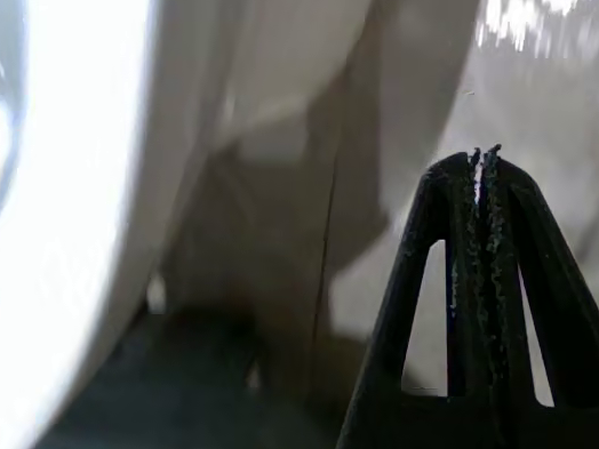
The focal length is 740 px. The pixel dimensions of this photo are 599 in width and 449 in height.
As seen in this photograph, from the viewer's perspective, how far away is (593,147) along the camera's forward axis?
22.19 inches

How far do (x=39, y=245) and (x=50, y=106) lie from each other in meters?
0.050

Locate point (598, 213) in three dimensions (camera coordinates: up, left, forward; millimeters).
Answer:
(9, -241, 576)

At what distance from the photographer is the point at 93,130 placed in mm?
254

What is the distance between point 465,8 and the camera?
0.572m

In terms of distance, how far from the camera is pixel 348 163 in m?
0.649

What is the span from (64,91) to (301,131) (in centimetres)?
41.2

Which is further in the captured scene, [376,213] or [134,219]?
[376,213]

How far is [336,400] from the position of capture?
724 millimetres

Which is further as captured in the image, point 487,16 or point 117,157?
point 487,16

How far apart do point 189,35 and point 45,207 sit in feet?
0.255

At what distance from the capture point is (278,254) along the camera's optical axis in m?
0.700

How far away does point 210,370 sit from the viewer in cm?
70.9

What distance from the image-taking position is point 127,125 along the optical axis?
24.8 centimetres

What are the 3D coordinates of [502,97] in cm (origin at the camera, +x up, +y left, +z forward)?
(10.2, -16.2, 58.1)

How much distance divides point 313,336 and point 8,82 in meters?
0.374

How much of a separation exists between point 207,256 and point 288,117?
0.164m

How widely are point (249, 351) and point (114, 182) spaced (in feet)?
1.654

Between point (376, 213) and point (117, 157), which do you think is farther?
point (376, 213)

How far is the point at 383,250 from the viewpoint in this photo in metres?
0.663

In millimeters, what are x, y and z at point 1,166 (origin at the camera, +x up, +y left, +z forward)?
(31, 158, 420)
